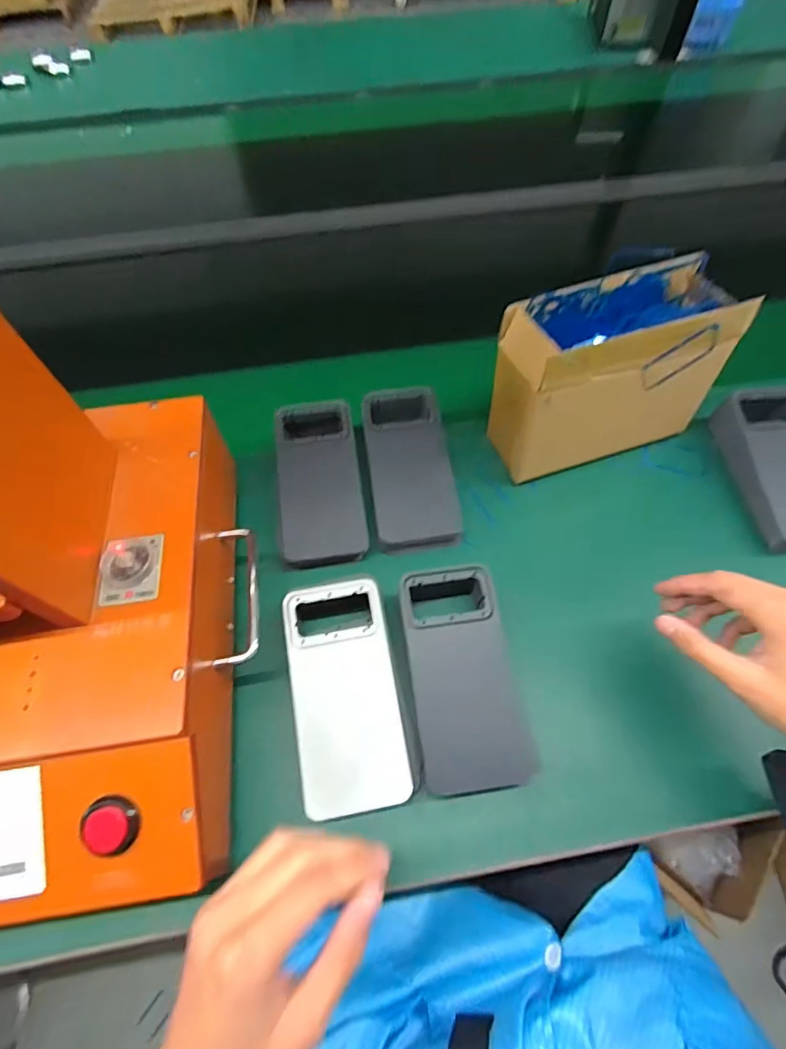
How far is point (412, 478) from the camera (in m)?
0.451
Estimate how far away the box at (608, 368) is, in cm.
45.4
